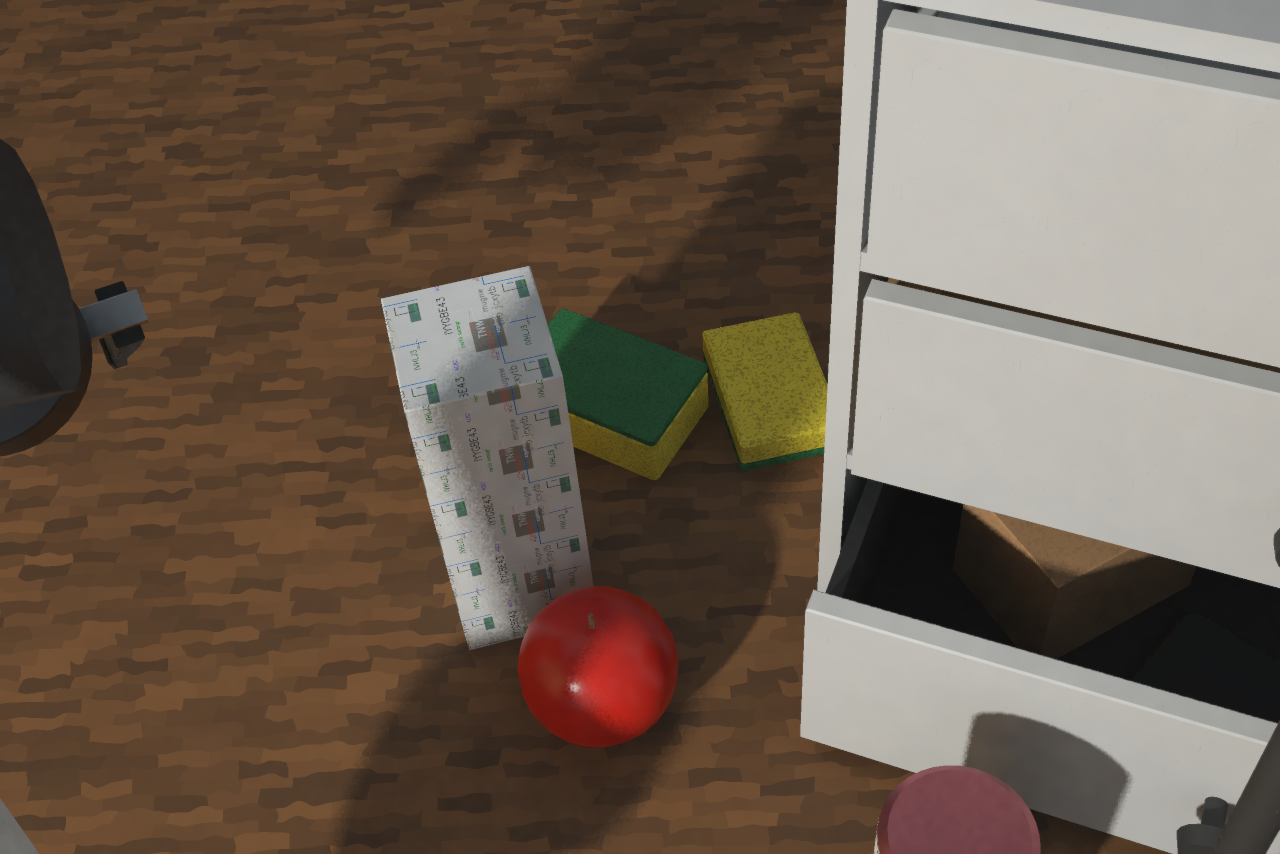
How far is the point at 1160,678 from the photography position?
2.642ft

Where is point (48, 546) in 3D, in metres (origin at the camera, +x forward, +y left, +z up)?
(0.925, 0.341, -0.069)

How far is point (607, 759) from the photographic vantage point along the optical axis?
819mm

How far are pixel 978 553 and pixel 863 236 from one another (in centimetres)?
24.3

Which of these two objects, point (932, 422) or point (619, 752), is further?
point (619, 752)

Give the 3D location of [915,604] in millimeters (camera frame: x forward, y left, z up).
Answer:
(850, -146, -94)

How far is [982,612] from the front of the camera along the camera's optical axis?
2.772 feet

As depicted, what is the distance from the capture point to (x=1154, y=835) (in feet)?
2.46

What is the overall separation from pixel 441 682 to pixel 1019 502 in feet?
1.06

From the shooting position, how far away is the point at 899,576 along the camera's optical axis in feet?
2.83

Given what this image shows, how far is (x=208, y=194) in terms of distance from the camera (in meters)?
1.11

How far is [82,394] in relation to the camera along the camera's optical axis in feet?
2.21

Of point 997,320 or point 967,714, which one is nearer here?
point 997,320

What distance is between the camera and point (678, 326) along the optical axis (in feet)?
3.29

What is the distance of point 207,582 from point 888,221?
47.5 cm

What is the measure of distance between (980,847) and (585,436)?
1.203 feet

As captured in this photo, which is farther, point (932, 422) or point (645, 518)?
point (645, 518)
